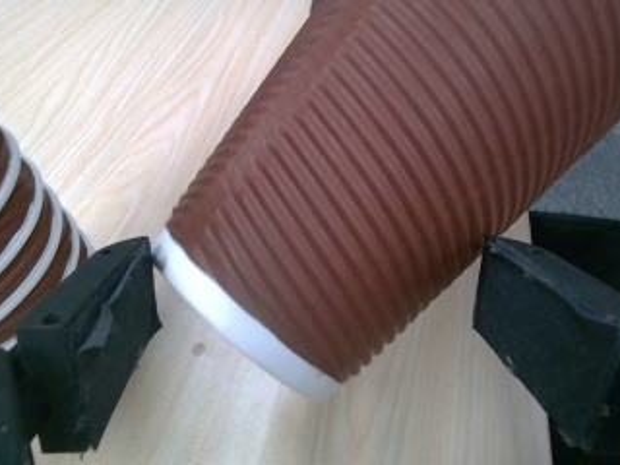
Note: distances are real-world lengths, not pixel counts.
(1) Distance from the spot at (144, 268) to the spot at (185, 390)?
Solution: Just about 12.2 cm.
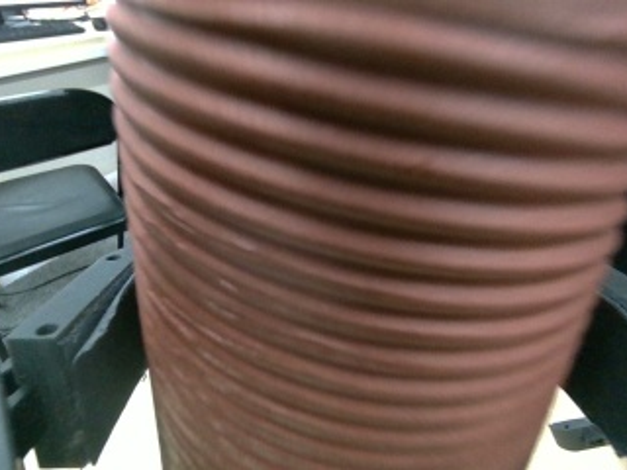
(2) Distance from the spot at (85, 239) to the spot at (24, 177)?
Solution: Just about 37.4 cm.
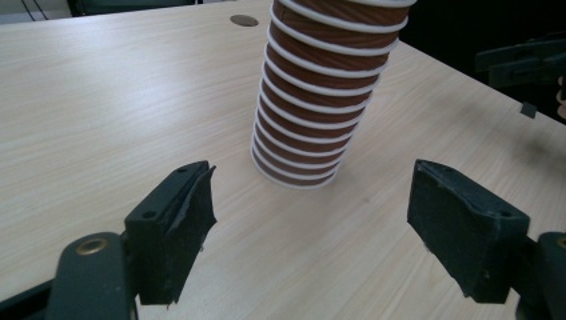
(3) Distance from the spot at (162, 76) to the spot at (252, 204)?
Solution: Just about 20.7 cm.
